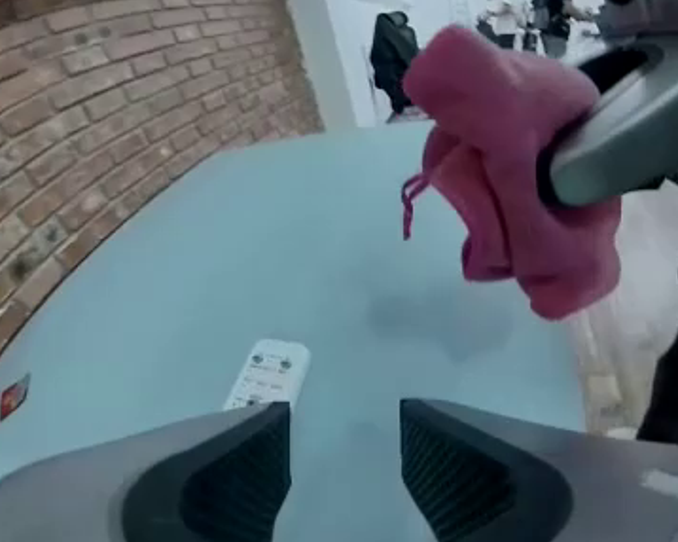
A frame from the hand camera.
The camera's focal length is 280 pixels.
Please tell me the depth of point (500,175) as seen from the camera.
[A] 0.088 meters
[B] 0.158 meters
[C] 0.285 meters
A

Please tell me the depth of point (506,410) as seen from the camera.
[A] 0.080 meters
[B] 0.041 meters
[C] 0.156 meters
C

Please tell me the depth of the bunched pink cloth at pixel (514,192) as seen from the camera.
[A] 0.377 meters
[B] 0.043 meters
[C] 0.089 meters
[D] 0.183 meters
C

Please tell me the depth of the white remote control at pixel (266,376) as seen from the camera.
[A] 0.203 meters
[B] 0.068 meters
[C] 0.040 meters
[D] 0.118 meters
A

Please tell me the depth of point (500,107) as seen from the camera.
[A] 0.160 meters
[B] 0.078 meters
B

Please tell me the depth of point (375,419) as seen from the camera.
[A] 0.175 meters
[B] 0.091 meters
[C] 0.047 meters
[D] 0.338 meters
A

